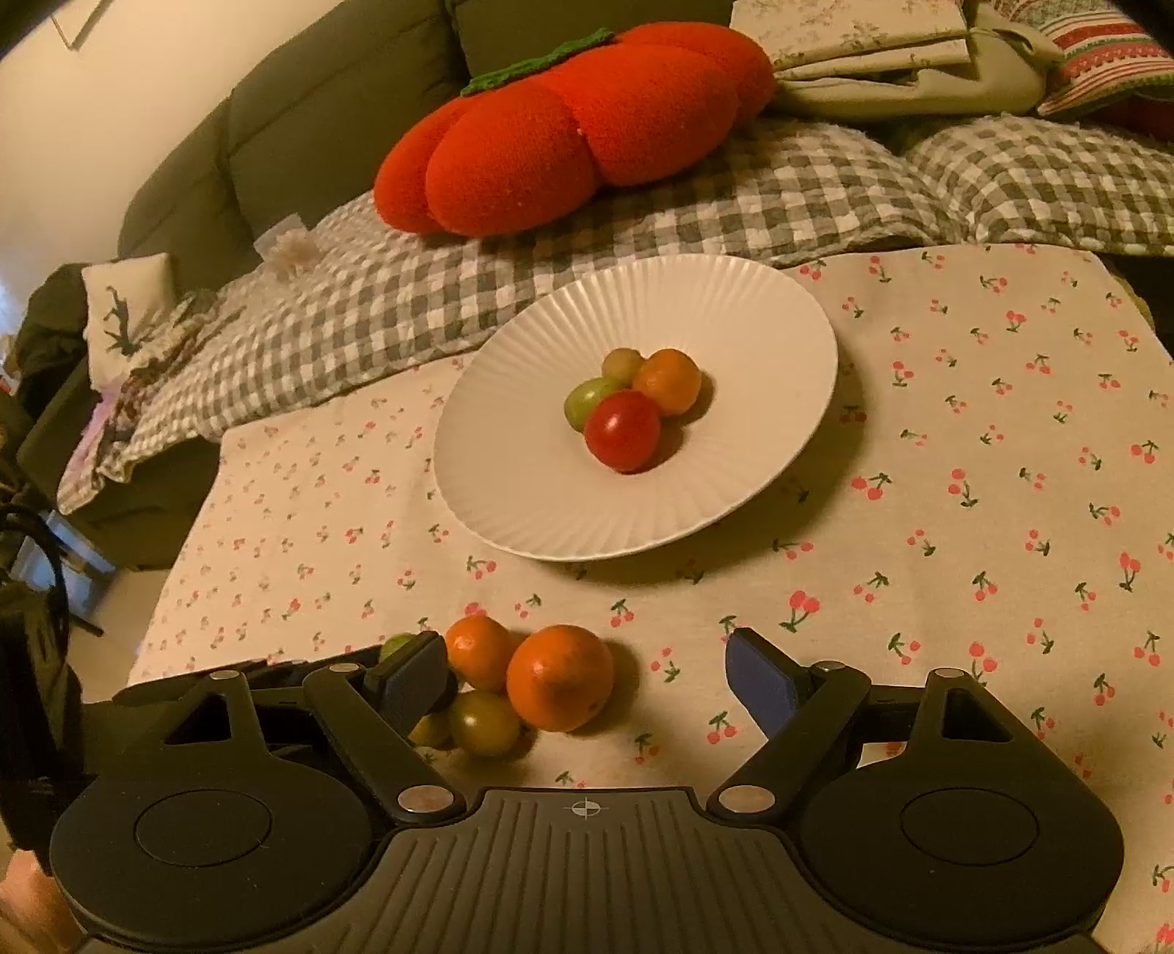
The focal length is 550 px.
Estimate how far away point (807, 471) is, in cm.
24.0
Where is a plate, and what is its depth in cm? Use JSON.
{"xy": [523, 481], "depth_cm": 28.1}
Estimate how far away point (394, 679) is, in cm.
10.0
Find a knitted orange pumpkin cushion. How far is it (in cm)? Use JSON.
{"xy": [629, 107], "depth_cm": 29.1}
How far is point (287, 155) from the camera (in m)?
0.78
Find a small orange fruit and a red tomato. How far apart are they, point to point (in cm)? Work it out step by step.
Small orange fruit: pixel (670, 379), depth: about 26.6 cm
Red tomato: pixel (621, 432), depth: about 25.7 cm
Gap in the image plane: about 3.8 cm
Depth gap = 26.6 - 25.7 = 0.9 cm
Straight-line distance = sqrt(gap in the image plane^2 + depth gap^2) = sqrt(3.8^2 + 0.9^2) = 3.9 cm
